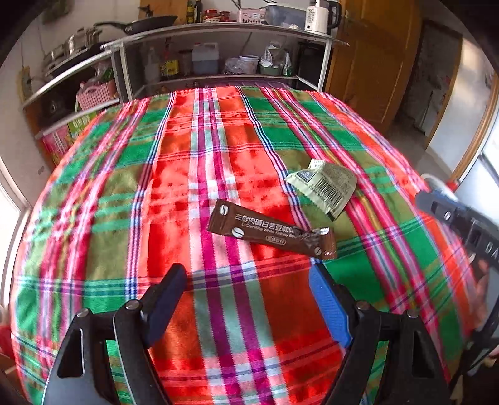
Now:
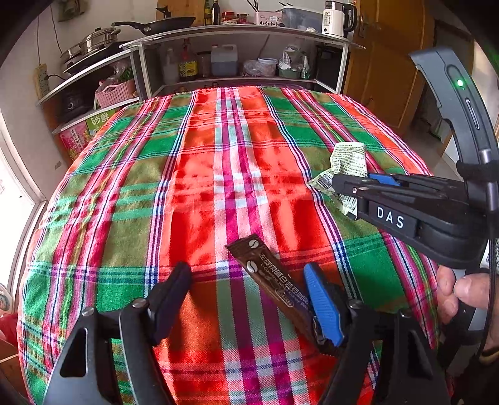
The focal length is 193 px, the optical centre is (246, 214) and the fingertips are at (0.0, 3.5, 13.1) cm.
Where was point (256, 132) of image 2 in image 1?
[233, 135]
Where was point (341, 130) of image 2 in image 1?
[321, 130]
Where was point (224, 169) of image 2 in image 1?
[199, 177]
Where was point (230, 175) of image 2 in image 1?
[205, 182]
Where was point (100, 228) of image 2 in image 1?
[81, 241]
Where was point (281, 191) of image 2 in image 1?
[256, 198]
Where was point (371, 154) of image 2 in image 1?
[351, 154]
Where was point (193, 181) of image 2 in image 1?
[169, 190]
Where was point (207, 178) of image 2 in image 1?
[182, 186]
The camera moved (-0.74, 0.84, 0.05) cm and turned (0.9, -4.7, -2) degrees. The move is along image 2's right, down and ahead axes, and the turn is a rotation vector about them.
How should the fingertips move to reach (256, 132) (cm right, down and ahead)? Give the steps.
Same point in image 1: (233, 135)
Lens distortion: small
Corrected for the turn = (233, 135) rotated by (-0.9, 4.7, 2) degrees = (252, 139)
Shift in y = 139 - 132 = 7 px, too small to triangulate
Depth: about 22.1 cm
Right of the camera: about 1.3 cm
Down from the camera: about -10.1 cm
From the fingertips = (right, down, depth) - fingertips = (1.3, -10.1, 22.1) - (0.0, 3.5, 13.1) = (1.3, -13.6, 9.0) cm
Between the fingers? no
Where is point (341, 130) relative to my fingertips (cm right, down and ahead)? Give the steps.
Same point in image 1: (321, 130)
Lens distortion: too large to triangulate
Depth: about 24.6 cm
Right of the camera: about 14.5 cm
Down from the camera: about -12.8 cm
From the fingertips = (right, down, depth) - fingertips = (14.5, -12.8, 24.6) - (0.0, 3.5, 13.1) = (14.5, -16.3, 11.5) cm
Between the fingers? no
